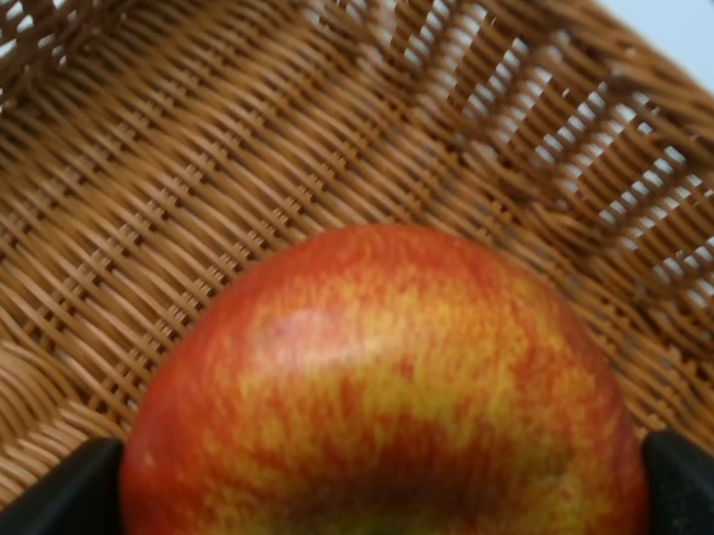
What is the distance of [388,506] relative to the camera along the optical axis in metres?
0.100

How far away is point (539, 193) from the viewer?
0.759 ft

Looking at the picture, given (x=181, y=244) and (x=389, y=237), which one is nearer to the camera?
(x=389, y=237)

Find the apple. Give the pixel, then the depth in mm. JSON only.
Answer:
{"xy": [388, 384], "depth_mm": 95}

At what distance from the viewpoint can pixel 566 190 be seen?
226mm

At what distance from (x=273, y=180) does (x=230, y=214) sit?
0.053ft

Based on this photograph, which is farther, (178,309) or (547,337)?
(178,309)

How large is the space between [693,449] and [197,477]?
67mm

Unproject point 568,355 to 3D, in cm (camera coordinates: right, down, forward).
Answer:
(2.8, 1.2, 10.4)

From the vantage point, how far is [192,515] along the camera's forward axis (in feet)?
0.327

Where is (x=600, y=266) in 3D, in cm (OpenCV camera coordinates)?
(7.4, 0.0, 23.4)

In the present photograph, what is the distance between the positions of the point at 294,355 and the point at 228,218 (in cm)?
12.7

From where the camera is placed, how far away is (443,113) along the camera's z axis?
0.756 ft

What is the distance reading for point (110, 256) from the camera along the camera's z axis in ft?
0.687

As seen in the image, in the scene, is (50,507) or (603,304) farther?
(603,304)

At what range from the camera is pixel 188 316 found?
0.686ft

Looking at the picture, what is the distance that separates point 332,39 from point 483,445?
0.169 metres

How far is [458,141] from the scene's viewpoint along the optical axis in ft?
0.765
